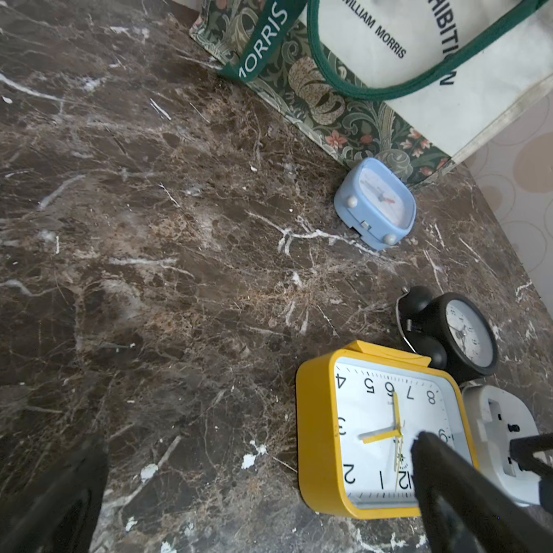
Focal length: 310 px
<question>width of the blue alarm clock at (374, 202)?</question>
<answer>Probably around 9.0 centimeters.</answer>
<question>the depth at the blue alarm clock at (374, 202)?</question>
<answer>Maybe 34.2 centimeters.</answer>
